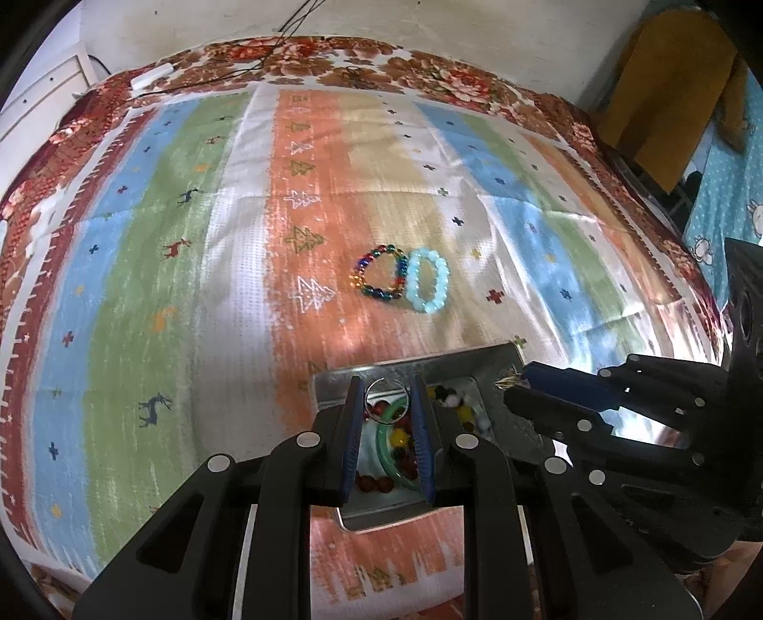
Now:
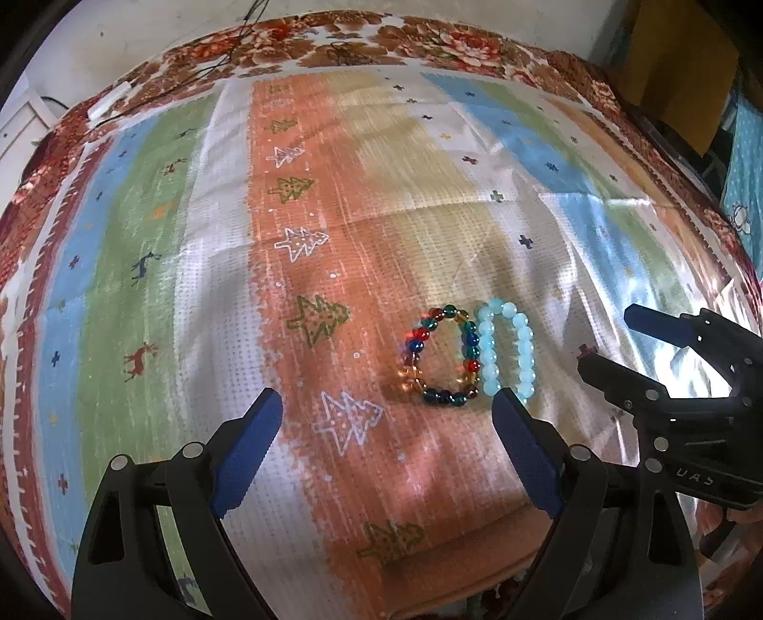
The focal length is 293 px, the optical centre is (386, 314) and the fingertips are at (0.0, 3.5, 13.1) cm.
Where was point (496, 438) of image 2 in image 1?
[412, 326]
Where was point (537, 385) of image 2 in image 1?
[448, 304]
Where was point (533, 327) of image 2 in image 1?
[451, 269]
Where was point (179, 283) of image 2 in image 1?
[215, 209]
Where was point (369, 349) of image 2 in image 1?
[333, 260]
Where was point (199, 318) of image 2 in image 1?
[226, 229]
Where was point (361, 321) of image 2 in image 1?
[331, 245]
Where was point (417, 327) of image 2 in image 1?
[366, 253]
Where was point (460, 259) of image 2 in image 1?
[404, 223]
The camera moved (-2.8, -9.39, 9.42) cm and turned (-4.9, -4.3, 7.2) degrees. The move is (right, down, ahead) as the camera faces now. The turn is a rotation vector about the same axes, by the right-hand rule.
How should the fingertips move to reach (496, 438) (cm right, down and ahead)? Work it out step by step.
Match in image 1: (412, 326)
Lens distortion: too large to triangulate
Depth ≈ 16.6 cm
Right of the camera ≈ 7.0 cm
Down from the camera ≈ 7.9 cm
From the fingertips = (right, down, depth) - fingertips = (7.0, 7.9, 16.6) - (0.0, 3.5, 13.1) = (7.0, 4.4, 3.5) cm
Between the fingers? no
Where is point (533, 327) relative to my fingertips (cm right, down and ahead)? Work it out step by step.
Match in image 1: (451, 269)
Lens distortion: small
Corrected for the turn = (451, 269) rotated by (4.9, 4.3, -7.2) degrees = (468, 232)
Disparity in y = 232 - 327 = -95 px
Pixels from centre = 232 - 314 = -82 px
Depth = (focal length * move down - pixels from centre * move ahead) / disparity = (293 * (-9.39) - (-82) * 9.42) / (-95) = (-2751.27 - (-772.44)) / (-95) = -1978.83 / (-95) = 20.8 cm
Right of the camera ≈ 11.5 cm
Down from the camera ≈ 1.0 cm
From the fingertips = (right, down, depth) - fingertips = (11.5, 1.0, 20.8) - (0.0, 3.5, 13.1) = (11.5, -2.5, 7.7) cm
Between the fingers? no
